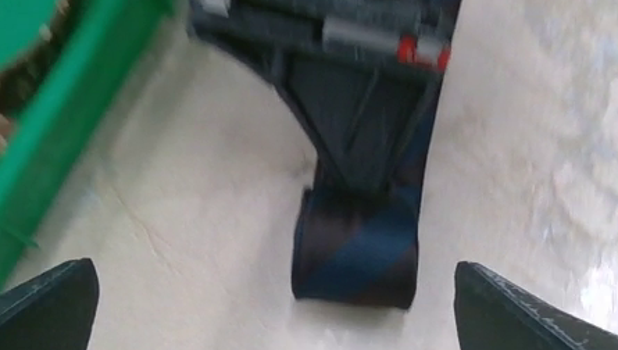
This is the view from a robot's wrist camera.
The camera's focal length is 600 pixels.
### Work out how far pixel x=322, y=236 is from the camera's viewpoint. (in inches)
10.0 in

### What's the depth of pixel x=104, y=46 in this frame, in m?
0.283 m

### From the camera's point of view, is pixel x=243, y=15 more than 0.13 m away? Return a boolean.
True

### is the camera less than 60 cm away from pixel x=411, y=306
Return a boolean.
True

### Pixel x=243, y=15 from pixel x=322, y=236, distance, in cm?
9.5 cm

